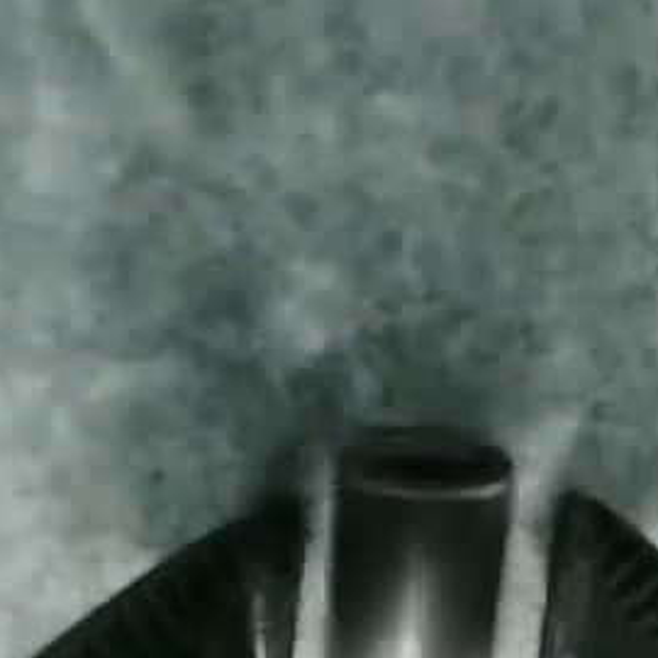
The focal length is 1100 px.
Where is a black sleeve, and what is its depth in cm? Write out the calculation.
Pixel: (417, 649)
Edges: (329, 613), (495, 620)
Span in the image = √((495 - 329)² + (620 - 613)²) = 166 px
Physical span ≈ 2.0 cm
Depth = focal length · physical span / span in the image = 1100 · 2.0 / 166 = 13.3 cm
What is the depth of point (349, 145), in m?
0.129
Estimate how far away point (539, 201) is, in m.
0.132
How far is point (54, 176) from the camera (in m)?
0.127
